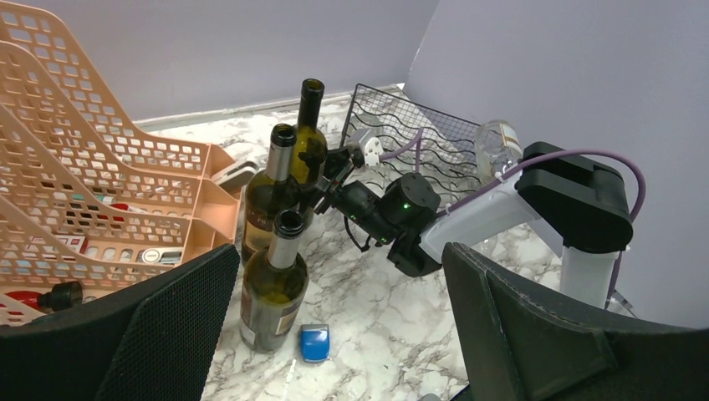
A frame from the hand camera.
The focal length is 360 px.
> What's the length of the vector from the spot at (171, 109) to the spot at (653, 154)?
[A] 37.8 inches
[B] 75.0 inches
[A]
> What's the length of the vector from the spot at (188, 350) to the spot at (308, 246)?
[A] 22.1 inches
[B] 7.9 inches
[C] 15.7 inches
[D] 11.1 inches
[A]
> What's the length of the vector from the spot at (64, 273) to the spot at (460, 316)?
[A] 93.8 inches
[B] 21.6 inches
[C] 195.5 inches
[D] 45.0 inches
[B]
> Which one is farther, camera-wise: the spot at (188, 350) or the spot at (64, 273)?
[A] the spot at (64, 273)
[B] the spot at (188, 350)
[A]
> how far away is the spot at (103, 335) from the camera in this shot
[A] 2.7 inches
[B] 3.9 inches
[A]
